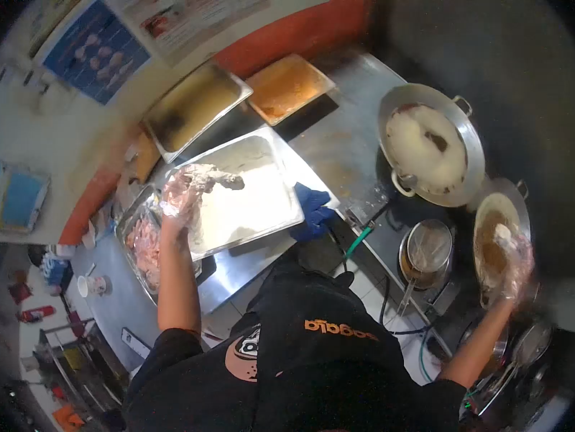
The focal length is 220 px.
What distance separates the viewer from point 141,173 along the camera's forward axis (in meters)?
0.682

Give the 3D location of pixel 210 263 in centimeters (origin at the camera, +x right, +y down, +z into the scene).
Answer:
(-24.4, 15.0, 65.4)

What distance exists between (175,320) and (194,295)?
69 millimetres

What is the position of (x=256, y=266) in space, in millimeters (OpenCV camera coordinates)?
(-96, 155, 658)

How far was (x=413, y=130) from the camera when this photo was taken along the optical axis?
26.17 inches

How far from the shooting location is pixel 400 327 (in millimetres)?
1255

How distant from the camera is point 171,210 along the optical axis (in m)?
0.319

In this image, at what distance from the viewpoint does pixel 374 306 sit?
1.372 meters

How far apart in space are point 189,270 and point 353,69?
1.108 metres

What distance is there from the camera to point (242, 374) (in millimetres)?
186

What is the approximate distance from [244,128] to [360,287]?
1233 mm

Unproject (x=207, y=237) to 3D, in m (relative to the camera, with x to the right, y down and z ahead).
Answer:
(-0.241, 0.065, 0.634)

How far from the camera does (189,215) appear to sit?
1.103 ft

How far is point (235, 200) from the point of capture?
651 millimetres

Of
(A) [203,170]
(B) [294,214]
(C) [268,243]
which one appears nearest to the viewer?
(A) [203,170]

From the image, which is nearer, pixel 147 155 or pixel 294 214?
pixel 294 214

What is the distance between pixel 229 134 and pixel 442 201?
75.0 centimetres

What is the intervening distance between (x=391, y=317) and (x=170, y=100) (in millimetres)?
1776

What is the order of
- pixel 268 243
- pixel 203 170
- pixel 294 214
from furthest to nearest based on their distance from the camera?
1. pixel 268 243
2. pixel 294 214
3. pixel 203 170

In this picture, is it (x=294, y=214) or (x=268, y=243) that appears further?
(x=268, y=243)

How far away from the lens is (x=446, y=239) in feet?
2.357

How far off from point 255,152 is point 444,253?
2.654 ft
